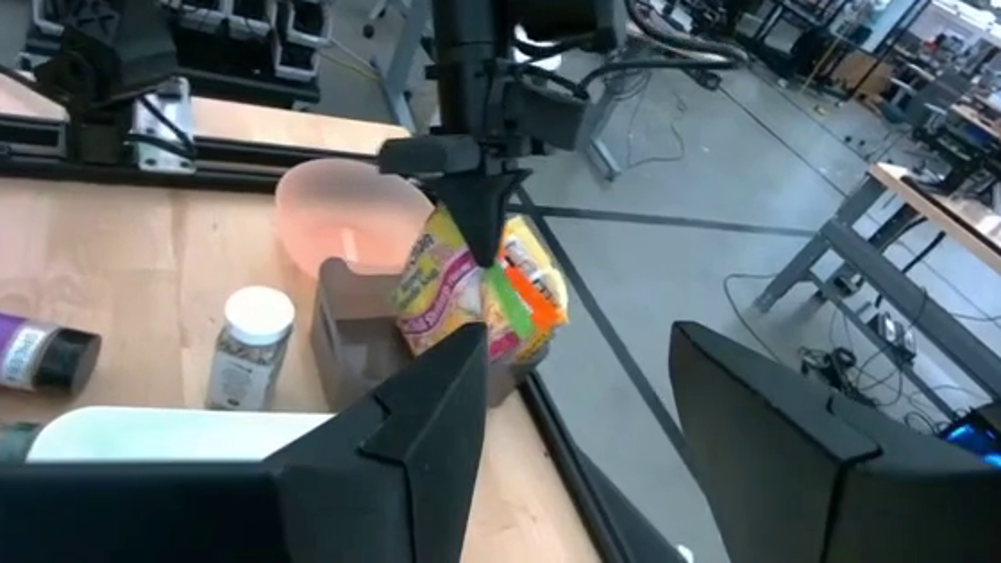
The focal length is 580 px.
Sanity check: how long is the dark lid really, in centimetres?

approximately 4.2 centimetres

